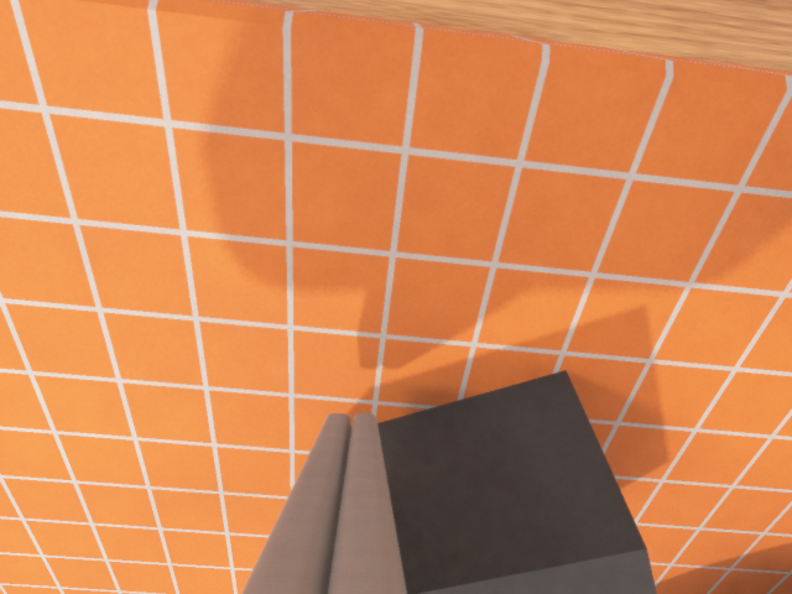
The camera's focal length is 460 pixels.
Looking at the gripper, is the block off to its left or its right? right
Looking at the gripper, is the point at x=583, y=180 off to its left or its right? right
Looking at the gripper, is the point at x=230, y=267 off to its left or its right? left
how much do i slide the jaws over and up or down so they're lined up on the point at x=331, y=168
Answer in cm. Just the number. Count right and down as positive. (-0.3, -4.9)
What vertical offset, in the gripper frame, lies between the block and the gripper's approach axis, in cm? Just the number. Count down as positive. 0.5
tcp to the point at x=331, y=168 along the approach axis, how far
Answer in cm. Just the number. 1.5
